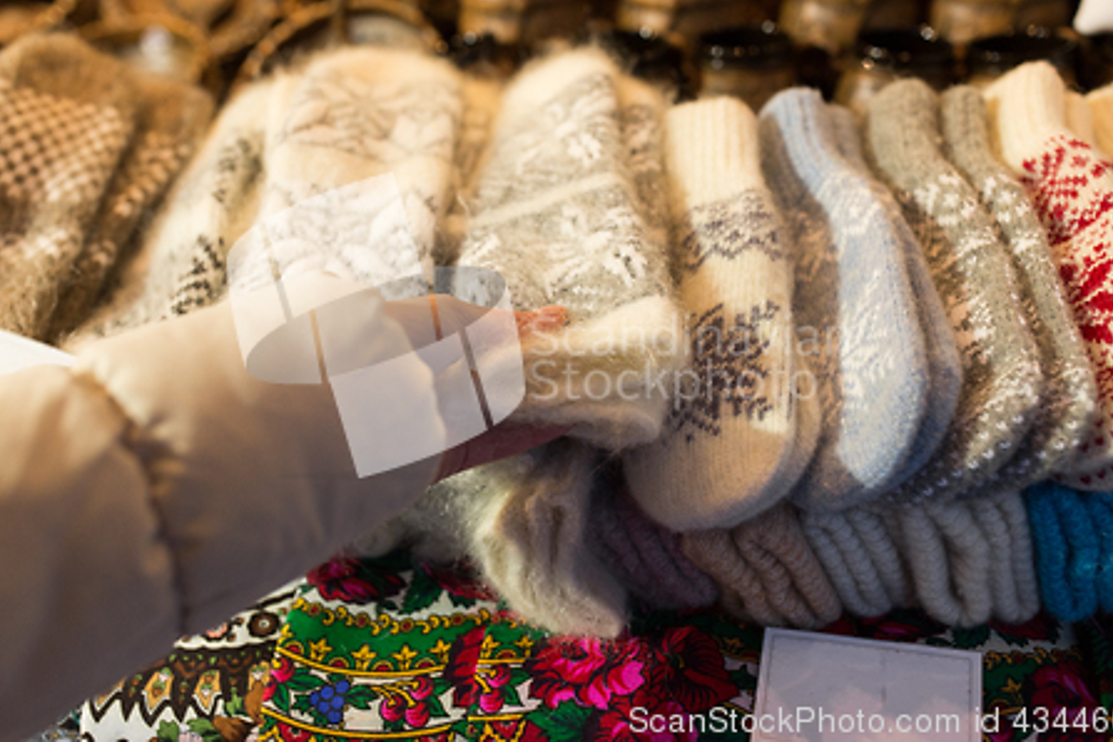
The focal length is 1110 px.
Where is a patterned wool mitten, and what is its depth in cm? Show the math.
Location: (725, 334)
Edges: (720, 524), (725, 100)
Span in the image = sqrt((725 - 720)**2 + (524 - 100)**2) = 424 px
Actual span ~ 23.0 cm
Distance from the camera = focal length * actual span / span in the image = 1110 * 23.0 / 424 = 60.2 cm
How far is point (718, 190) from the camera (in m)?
0.678
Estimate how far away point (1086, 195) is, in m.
0.629
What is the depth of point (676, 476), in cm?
58.3
